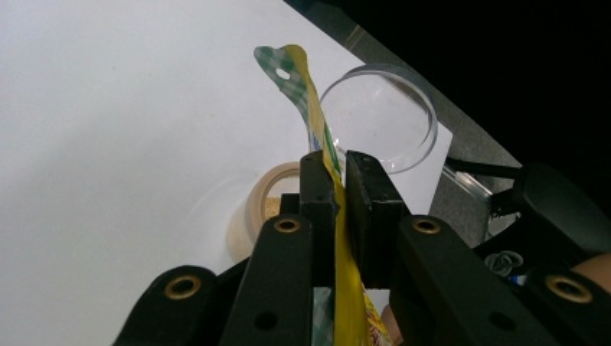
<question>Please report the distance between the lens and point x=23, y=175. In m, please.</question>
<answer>0.244m</answer>
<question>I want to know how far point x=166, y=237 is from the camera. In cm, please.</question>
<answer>26.9cm</answer>
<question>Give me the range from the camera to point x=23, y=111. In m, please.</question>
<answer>0.260m</answer>
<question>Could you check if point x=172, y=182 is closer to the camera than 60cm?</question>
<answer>yes</answer>
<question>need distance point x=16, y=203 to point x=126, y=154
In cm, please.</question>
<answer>8.3cm</answer>
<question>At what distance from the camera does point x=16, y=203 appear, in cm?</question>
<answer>23.6cm</answer>
